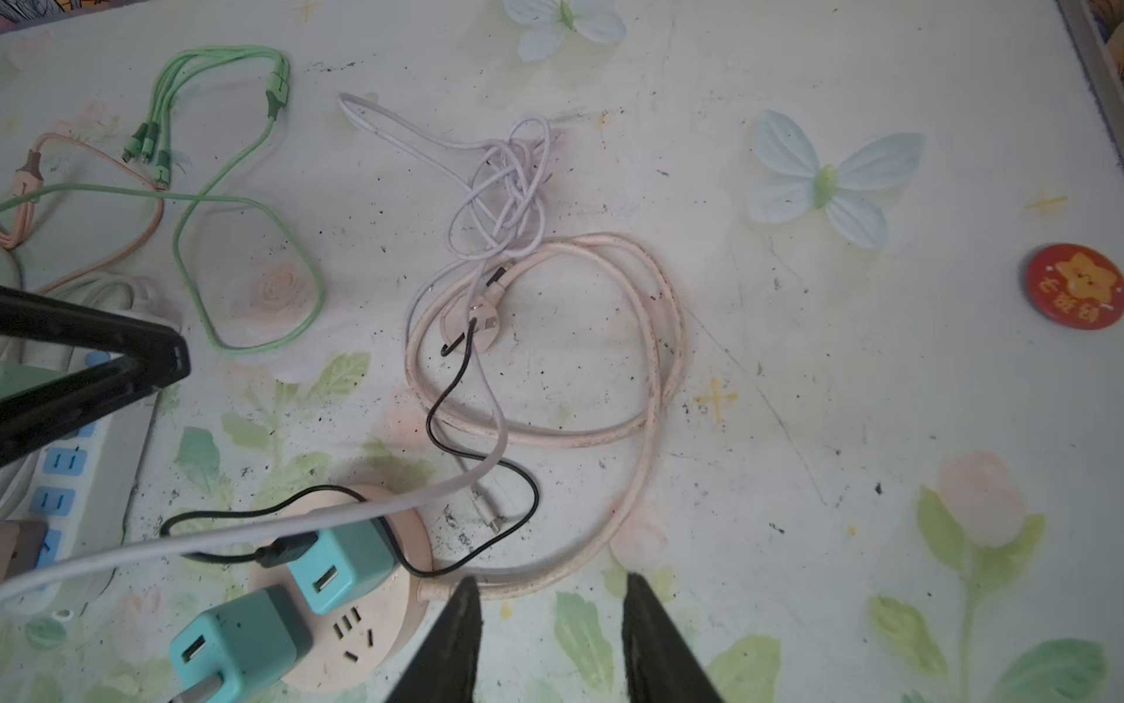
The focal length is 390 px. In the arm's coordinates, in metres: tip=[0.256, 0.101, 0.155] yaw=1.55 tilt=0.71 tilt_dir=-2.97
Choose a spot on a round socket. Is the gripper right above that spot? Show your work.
Round socket: at (370, 639)
Spot straight below the gripper: (586, 520)
Error right in the picture ≈ -0.117 m
Error up in the picture ≈ -0.056 m
Picture right, in the arm's axes = (cos(yaw), sin(yaw)) = (cos(1.55), sin(1.55)) = (0.021, 1.000)
Picture up, in the arm's axes = (-sin(yaw), cos(yaw)) = (-1.000, 0.021)
Move = error right × picture right + error up × picture up = -0.117 × (0.021, 1.000) + (-0.056) × (-1.000, 0.021) = (0.054, -0.118) m
Goal = tip + move = (0.256, 0.101) + (0.054, -0.118) = (0.310, -0.017) m
Distance to move = √(0.054² + (-0.118)²) = 0.130 m
Lined up (within 0.02 m)? 0.130 ≥ 0.02, so no
